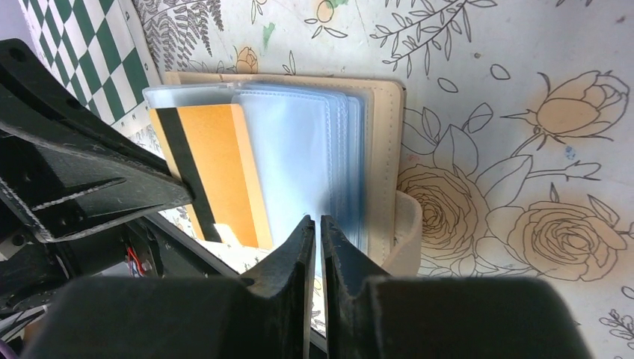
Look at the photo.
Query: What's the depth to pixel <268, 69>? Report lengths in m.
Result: 0.157 meters
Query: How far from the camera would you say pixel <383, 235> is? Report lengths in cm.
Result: 13.3 centimeters
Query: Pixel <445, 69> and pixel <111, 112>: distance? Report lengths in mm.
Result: 339 millimeters
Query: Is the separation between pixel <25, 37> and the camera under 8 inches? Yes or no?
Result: no
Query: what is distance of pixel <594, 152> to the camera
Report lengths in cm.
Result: 8.5 centimeters
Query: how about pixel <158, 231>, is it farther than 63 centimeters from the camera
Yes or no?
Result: no
